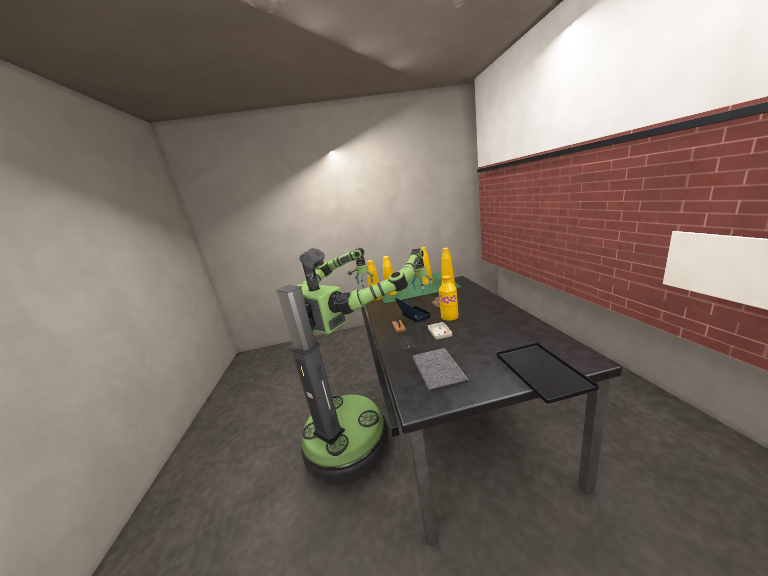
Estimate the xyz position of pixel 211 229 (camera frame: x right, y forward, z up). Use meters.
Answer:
(-1.906, 3.010, 0.646)

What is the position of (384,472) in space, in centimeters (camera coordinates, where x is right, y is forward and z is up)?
(0.3, 167.5, -113.4)

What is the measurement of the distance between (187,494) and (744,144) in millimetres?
3391

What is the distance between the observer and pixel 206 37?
1568 mm

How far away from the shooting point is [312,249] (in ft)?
4.900

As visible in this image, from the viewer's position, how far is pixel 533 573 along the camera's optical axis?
1153 millimetres

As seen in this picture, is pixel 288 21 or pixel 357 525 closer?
pixel 357 525

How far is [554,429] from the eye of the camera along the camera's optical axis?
176.9 centimetres

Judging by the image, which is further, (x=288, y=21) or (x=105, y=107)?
(x=105, y=107)

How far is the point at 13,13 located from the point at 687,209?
324.4cm

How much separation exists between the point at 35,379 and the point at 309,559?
1600 millimetres

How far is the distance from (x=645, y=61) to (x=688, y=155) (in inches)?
21.37

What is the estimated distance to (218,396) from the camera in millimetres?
2668

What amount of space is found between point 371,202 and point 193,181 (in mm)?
1883

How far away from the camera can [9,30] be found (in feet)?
4.243

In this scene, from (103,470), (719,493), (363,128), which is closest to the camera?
(719,493)

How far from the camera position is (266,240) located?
3.141 m

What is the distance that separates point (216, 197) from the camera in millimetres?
2928

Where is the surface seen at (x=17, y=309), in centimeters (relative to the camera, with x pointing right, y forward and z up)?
(-177.4, 131.9, -10.4)

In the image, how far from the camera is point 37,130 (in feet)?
5.197

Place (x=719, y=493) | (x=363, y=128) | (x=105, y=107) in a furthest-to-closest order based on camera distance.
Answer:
(x=363, y=128) > (x=105, y=107) > (x=719, y=493)

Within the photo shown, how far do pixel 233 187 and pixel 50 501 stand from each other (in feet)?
8.711

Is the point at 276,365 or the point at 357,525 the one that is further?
the point at 276,365
